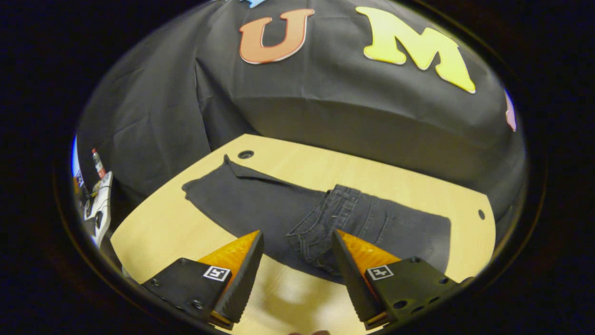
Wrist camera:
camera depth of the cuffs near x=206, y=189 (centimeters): 31.4
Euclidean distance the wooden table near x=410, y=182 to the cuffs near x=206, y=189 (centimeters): 55.6
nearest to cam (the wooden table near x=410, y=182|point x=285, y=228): point x=285, y=228
